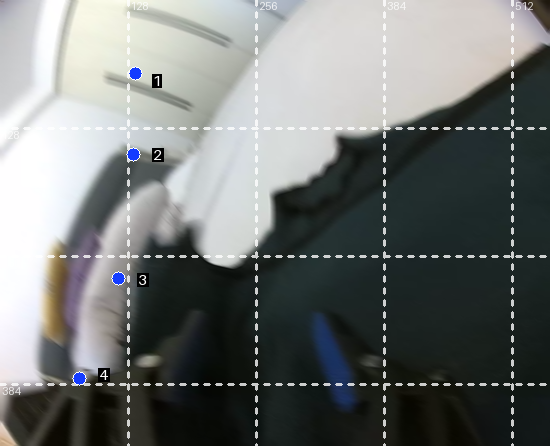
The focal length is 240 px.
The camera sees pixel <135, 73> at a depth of 1.7 m.
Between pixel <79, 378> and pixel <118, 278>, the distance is 0.8 m.
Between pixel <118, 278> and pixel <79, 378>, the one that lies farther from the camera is pixel <118, 278>.
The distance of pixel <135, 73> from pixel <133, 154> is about 0.8 m.
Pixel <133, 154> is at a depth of 1.8 m.
